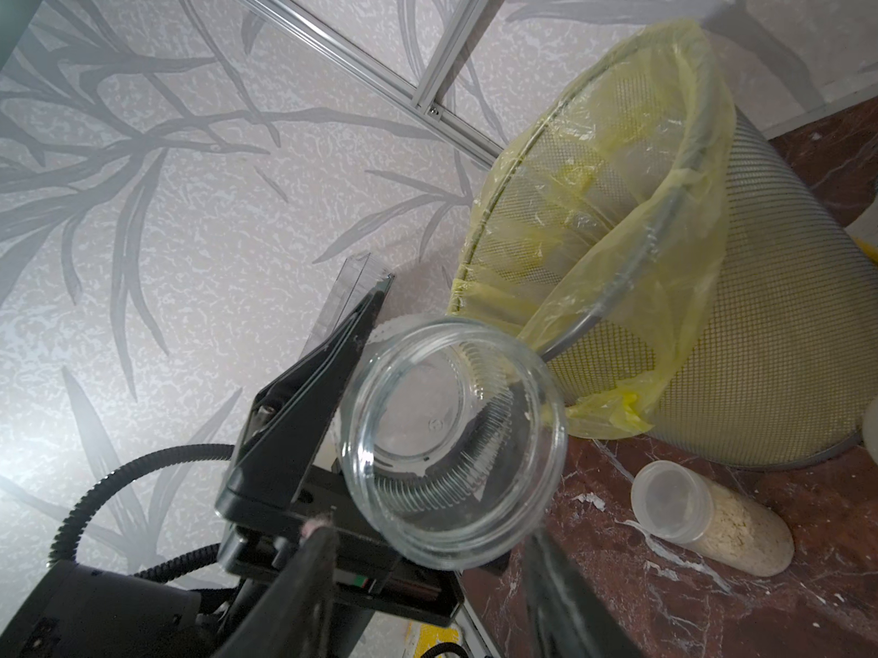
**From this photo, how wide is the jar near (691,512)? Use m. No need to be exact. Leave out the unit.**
0.05

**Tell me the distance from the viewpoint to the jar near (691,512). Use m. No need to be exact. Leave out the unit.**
0.27

